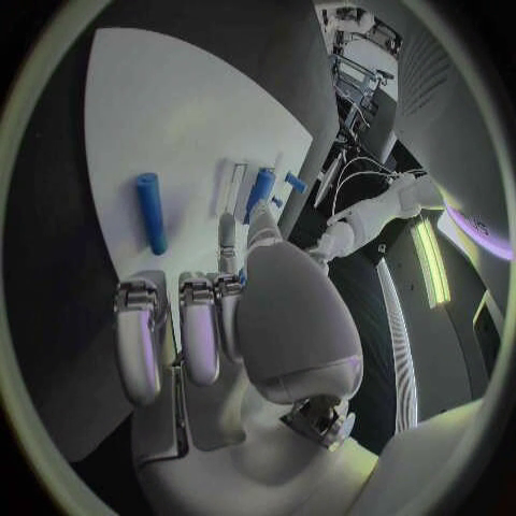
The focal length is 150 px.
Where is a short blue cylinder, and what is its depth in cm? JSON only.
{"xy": [147, 185], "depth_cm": 6.5}
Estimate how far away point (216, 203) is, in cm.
15.1
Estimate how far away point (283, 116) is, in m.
0.159
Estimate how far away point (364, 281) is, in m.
1.903
